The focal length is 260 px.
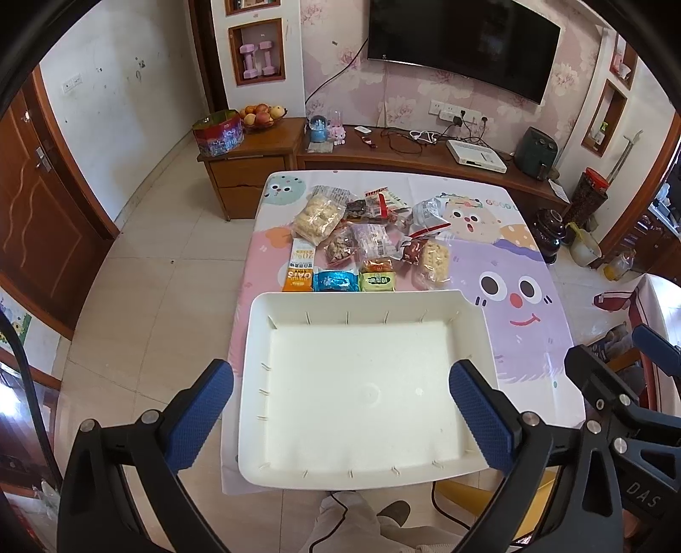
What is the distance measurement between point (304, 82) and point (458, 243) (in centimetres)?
132.1

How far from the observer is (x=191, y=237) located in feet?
4.523

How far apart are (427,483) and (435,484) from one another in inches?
1.25

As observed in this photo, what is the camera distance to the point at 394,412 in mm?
333

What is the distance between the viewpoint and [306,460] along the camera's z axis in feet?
0.977

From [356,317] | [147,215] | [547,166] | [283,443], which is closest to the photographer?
[283,443]

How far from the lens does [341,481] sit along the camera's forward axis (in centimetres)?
24.4

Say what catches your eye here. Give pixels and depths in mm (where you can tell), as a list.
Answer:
- white empty tray [256, 383]: 311 mm
- green pack [377, 282]: 427 mm
- blue pack [335, 281]: 421 mm
- orange bar [299, 272]: 435 mm
- table [524, 340]: 382 mm
- brown door [38, 221]

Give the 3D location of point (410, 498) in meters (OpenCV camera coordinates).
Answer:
(0.278, 0.813, 0.744)

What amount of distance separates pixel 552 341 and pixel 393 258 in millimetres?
364

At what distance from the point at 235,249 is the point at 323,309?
1.117m

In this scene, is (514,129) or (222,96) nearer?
(514,129)

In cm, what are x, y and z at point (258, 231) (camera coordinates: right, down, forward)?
(-16.4, -11.8, 50.9)

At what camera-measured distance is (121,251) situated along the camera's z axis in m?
1.348

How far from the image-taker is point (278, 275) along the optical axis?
453 millimetres

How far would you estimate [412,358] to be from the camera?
1.225ft

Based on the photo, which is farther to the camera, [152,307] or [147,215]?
[147,215]

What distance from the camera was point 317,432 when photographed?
0.319 metres
